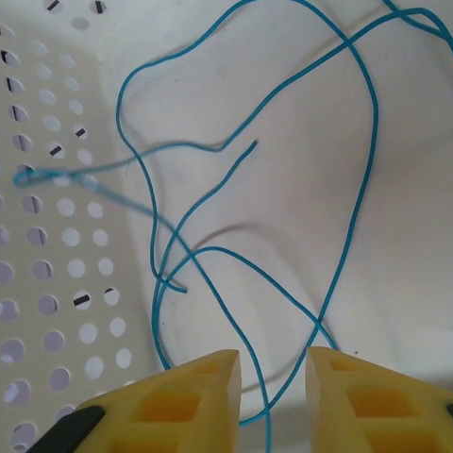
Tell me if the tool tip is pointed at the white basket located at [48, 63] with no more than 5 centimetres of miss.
No
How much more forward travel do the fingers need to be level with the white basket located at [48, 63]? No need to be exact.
6 inches in the pointing direction.
